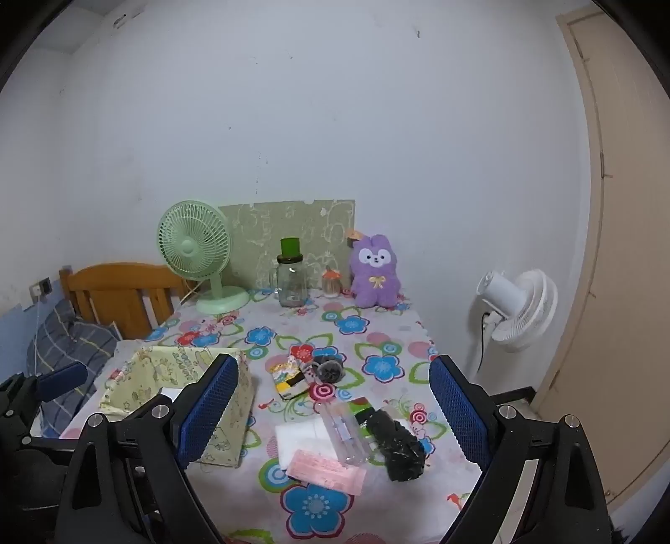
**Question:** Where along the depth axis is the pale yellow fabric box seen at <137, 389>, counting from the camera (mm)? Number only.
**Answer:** 305

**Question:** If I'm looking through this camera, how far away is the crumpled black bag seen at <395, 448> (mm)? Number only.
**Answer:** 253

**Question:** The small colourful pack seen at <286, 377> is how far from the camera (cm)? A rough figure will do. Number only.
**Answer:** 41

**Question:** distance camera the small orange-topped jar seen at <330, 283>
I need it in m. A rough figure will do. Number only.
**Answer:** 0.75

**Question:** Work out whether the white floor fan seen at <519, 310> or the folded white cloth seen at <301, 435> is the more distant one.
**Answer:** white floor fan

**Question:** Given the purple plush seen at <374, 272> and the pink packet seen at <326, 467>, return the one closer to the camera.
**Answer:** pink packet

